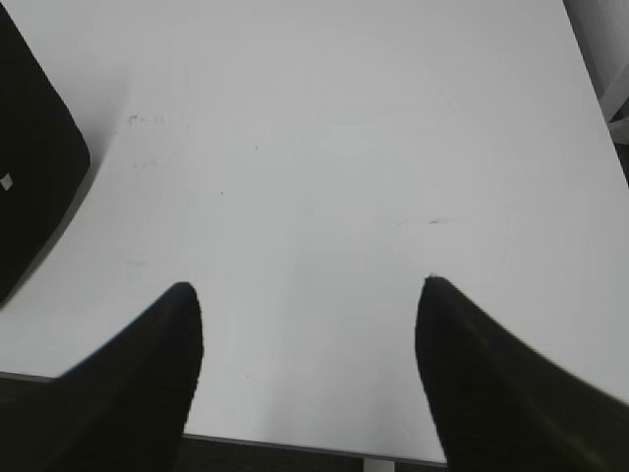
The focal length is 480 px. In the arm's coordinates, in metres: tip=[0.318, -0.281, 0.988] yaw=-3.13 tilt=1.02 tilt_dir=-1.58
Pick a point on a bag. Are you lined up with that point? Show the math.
Bag: pixel (30, 157)
Going straight down, the gripper lands at: (296, 454)
Offset right in the picture ~ -0.182 m
Offset up in the picture ~ 0.177 m
Picture right, in the arm's axes = (cos(yaw), sin(yaw)) = (cos(-3.13), sin(-3.13)) = (-1.000, -0.012)
Picture up, in the arm's axes = (-sin(yaw), cos(yaw)) = (0.012, -1.000)
Move = offset right * picture right + offset up * picture up = -0.182 * (-1.000, -0.012) + 0.177 * (0.012, -1.000) = (0.184, -0.175) m
Target = tip + move = (0.318, -0.281) + (0.184, -0.175) = (0.502, -0.456) m
Length of the move = sqrt(0.184**2 + (-0.175)**2) = 0.254 m
Lined up (within 0.02 m)? 0.254 >= 0.02, so no
